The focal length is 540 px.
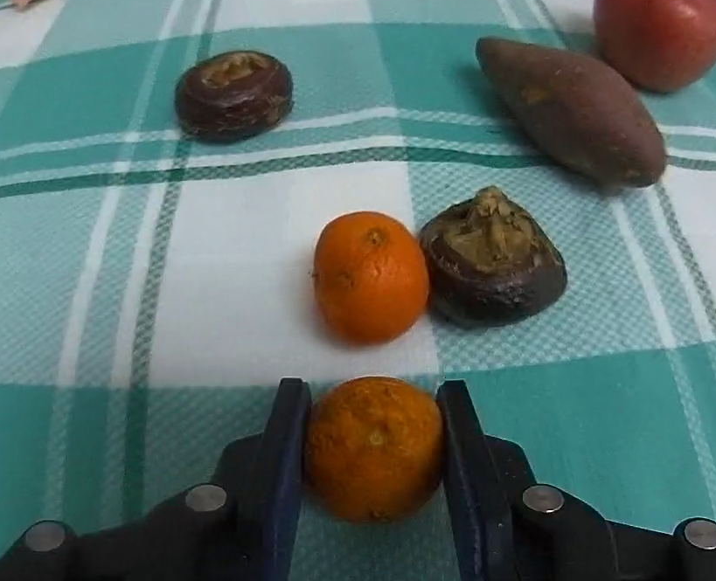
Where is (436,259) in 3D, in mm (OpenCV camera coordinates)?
(20, -8, 136)

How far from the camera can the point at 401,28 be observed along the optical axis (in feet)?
0.76

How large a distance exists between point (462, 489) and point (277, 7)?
240 millimetres

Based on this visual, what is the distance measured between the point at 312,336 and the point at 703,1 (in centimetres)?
22.0

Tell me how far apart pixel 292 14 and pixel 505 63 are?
11.6cm

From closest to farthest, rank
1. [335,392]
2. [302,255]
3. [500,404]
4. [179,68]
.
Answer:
1. [335,392]
2. [500,404]
3. [302,255]
4. [179,68]

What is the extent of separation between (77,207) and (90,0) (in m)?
0.18

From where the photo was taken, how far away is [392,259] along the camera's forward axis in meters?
0.12

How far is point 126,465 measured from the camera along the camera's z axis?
0.12 m

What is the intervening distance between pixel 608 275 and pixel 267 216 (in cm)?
10.8

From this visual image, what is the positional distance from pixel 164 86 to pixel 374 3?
0.11m

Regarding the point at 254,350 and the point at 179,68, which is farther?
the point at 179,68

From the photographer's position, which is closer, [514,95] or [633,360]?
[633,360]

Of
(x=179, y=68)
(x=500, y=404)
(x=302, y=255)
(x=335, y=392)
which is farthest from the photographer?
(x=179, y=68)

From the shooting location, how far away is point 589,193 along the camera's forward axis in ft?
0.57

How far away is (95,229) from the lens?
0.16 metres

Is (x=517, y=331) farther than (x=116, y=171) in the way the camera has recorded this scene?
No

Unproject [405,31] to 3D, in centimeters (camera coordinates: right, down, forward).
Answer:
(2.1, -11.9, 22.8)

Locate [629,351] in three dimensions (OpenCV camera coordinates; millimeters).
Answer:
(78, 19, 141)

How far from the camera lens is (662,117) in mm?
203

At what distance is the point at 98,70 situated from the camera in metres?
0.21

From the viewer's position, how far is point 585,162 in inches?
6.53

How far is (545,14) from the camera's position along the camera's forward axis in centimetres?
24.6
